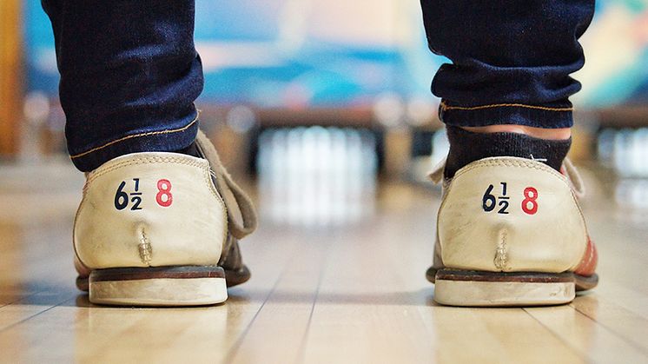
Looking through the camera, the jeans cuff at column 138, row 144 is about 71.1cm away.
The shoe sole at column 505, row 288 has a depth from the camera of 70.7cm.
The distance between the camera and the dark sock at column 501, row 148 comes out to 72.6cm.
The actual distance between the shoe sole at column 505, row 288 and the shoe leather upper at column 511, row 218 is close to 3.5cm.
